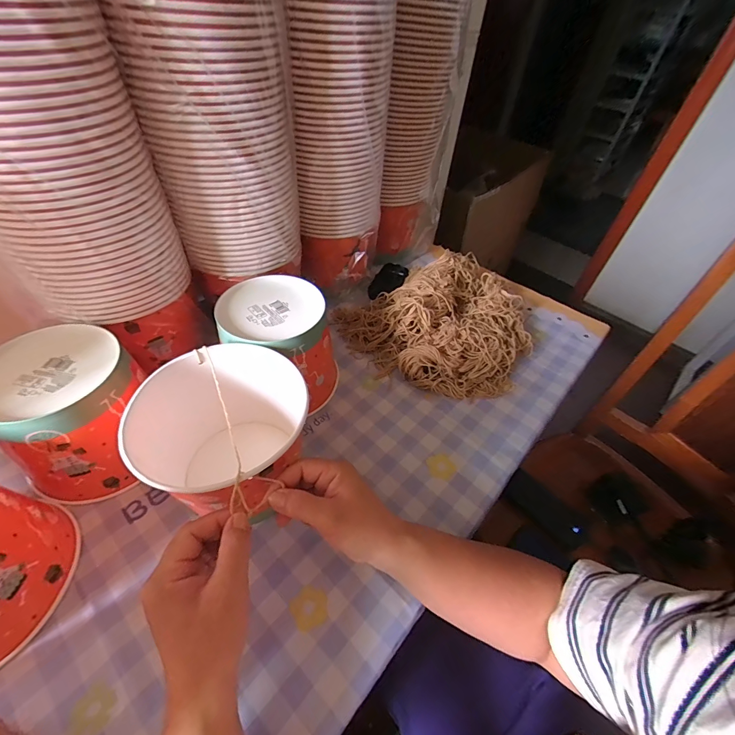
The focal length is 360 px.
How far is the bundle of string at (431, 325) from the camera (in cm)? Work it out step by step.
Edge pixels: (332, 324), (525, 324)
True size ≈ 31.4 cm
Size in pixels = 525 - 332 = 193 px
Distance from the camera = focal length · true size / size in pixels = 360 · 31.4 / 193 = 58.6 cm
